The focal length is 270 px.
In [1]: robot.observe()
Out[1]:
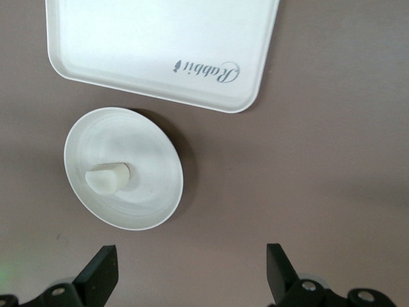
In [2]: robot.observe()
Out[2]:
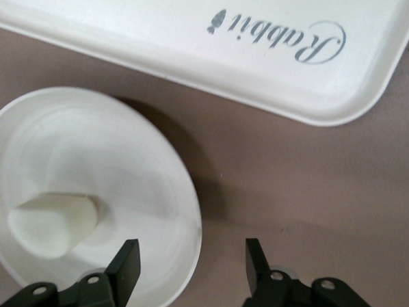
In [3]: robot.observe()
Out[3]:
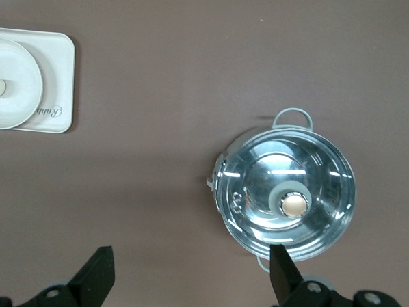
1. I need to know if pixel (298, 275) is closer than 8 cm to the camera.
no
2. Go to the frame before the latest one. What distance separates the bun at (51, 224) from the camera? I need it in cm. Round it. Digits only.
20
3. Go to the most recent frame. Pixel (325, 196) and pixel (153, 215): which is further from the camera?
pixel (153, 215)
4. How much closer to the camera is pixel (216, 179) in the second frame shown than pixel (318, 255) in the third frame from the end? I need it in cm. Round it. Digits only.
18
